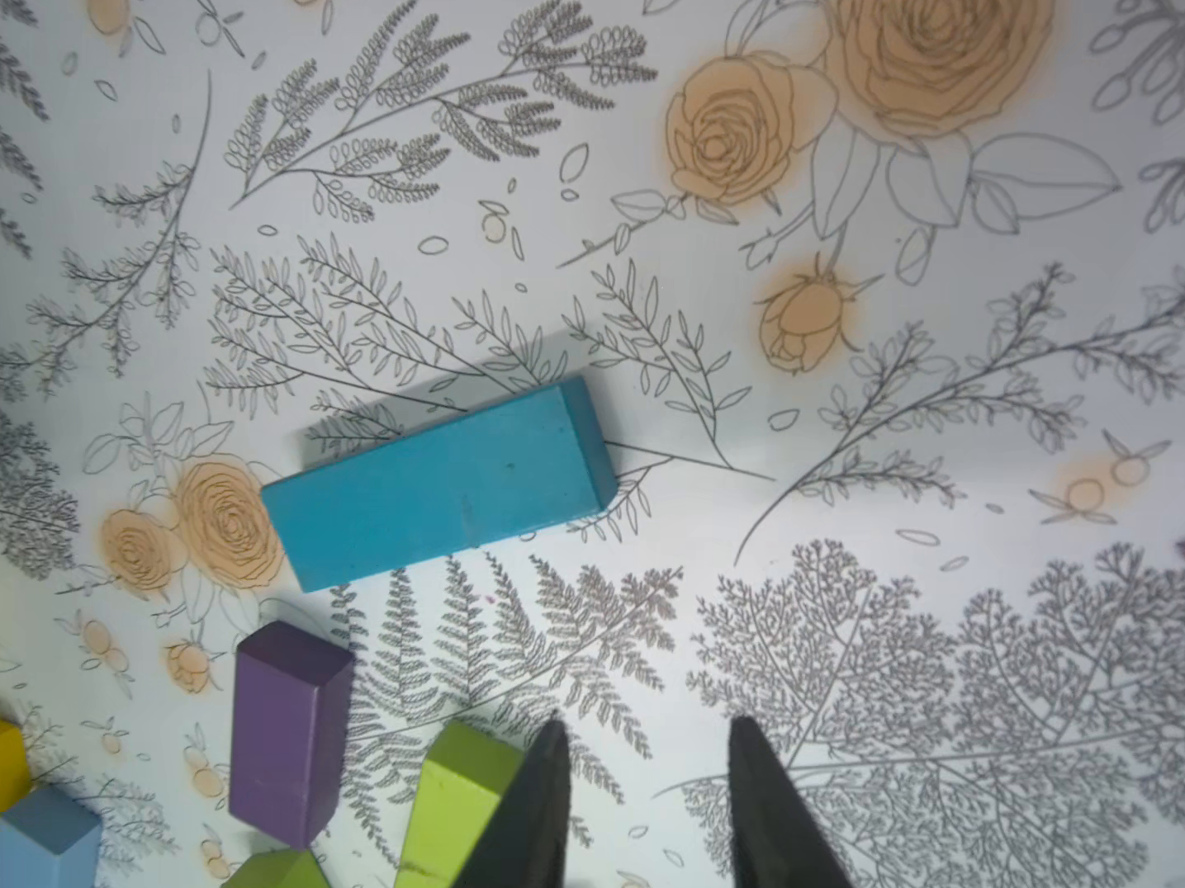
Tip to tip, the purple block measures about 6.5 cm.
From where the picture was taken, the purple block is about 15.8 cm away.
